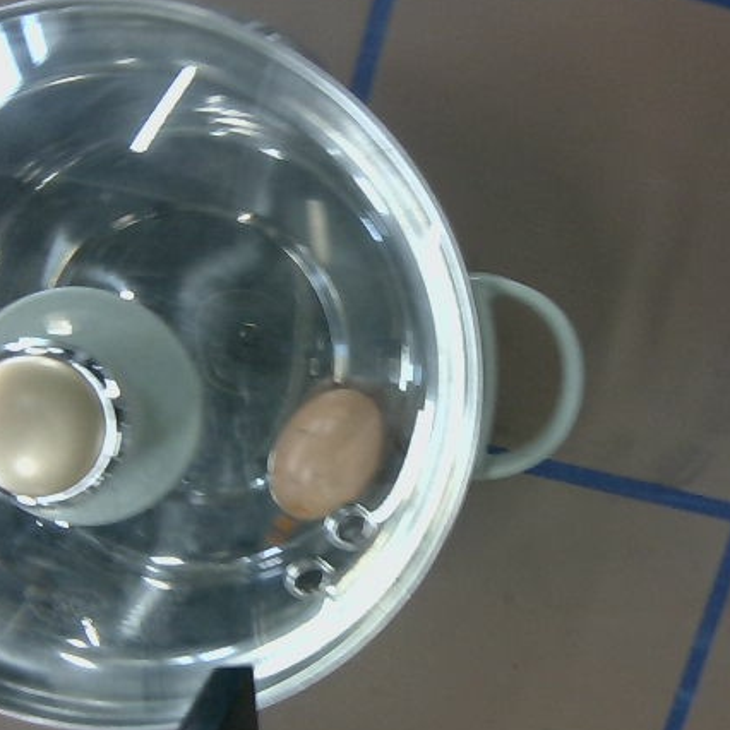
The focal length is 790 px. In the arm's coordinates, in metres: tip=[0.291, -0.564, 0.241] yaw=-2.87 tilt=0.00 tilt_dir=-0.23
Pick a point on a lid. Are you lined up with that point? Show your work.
Lid: at (182, 376)
Going straight down, the gripper lands at: (460, 460)
Gap right in the picture ≈ -0.084 m
Gap up in the picture ≈ 0.057 m
Picture right, in the arm's axes = (cos(yaw), sin(yaw)) = (cos(-2.87), sin(-2.87)) = (-0.963, -0.268)
Picture up, in the arm's axes = (-sin(yaw), cos(yaw)) = (0.268, -0.963)
Move = gap right · picture right + gap up · picture up = -0.084 · (-0.963, -0.268) + 0.057 · (0.268, -0.963) = (0.096, -0.032) m
New position = tip + move = (0.291, -0.564) + (0.096, -0.032) = (0.387, -0.596) m
Length of the move = √(0.096² + (-0.032)²) = 0.101 m
Lined up (within 0.02 m)? 0.101 ≥ 0.02, so no
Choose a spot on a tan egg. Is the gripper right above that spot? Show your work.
Tan egg: at (328, 453)
Going straight down, the gripper lands at: (460, 460)
Gap right in the picture ≈ -0.052 m
Gap up in the picture ≈ 0.022 m
Picture right, in the arm's axes = (cos(yaw), sin(yaw)) = (cos(-2.87), sin(-2.87)) = (-0.963, -0.268)
Picture up, in the arm's axes = (-sin(yaw), cos(yaw)) = (0.268, -0.963)
Move = gap right · picture right + gap up · picture up = -0.052 · (-0.963, -0.268) + 0.022 · (0.268, -0.963) = (0.056, -0.007) m
New position = tip + move = (0.291, -0.564) + (0.056, -0.007) = (0.347, -0.571) m
Length of the move = √(0.056² + (-0.007)²) = 0.056 m
Lined up (within 0.02 m)? 0.056 ≥ 0.02, so no
